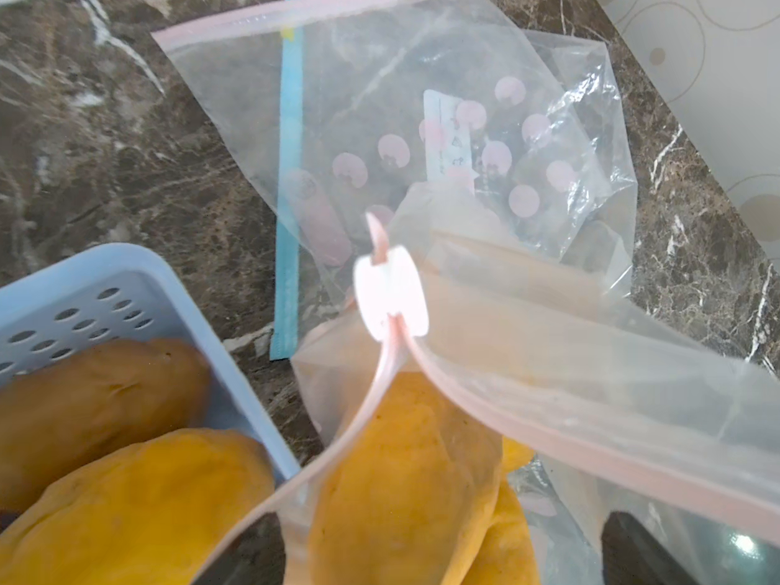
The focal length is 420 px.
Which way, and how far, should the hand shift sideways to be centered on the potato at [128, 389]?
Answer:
Should be 5.1 inches left.
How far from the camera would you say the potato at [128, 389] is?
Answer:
The potato at [128, 389] sits about 6.7 inches away.
